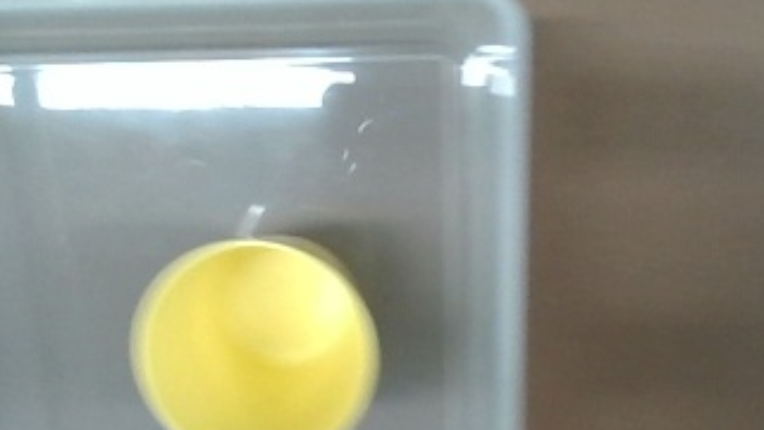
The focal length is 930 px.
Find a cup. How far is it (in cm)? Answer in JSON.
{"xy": [254, 338], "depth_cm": 38.3}
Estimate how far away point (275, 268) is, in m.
0.376
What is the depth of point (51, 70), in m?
0.357
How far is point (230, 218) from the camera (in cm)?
37.3
